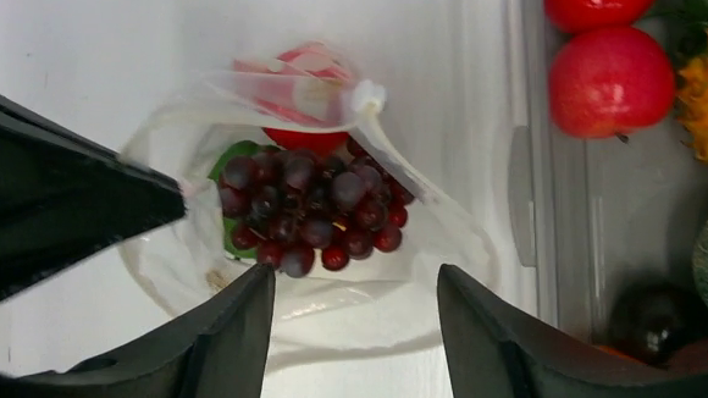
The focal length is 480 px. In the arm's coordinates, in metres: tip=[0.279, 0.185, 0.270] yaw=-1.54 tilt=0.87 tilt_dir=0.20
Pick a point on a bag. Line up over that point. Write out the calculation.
Bag: pixel (372, 309)
Where the gripper would land: (417, 232)
Gap right in the image ≈ -0.039 m
Gap up in the image ≈ -0.067 m
Image right, in the arm's axes = (cos(yaw), sin(yaw)) = (cos(-1.54), sin(-1.54)) = (0.031, -1.000)
Image up, in the arm's axes = (-sin(yaw), cos(yaw)) = (1.000, 0.031)
Move = gap right · image right + gap up · image up = -0.039 · (0.031, -1.000) + (-0.067) · (1.000, 0.031) = (-0.068, 0.037) m
Target = tip + move = (0.279, 0.185) + (-0.068, 0.037) = (0.211, 0.222) m
Distance to move = √((-0.068)² + 0.037²) = 0.077 m
Lined up already (within 0.02 m)? 0.077 ≥ 0.02, so no
